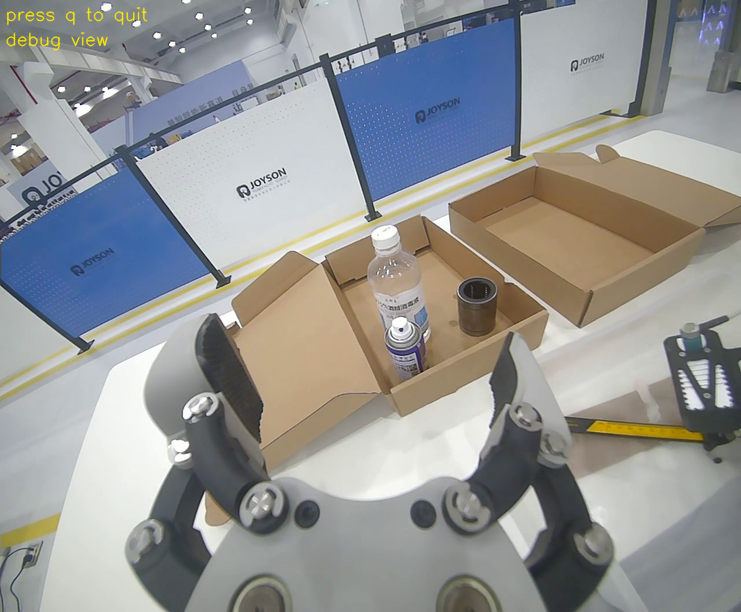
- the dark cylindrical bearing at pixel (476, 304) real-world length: 3 inches
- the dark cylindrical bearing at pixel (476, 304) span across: 2 inches
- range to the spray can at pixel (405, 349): 12 inches
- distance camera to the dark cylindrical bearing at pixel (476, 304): 14 inches
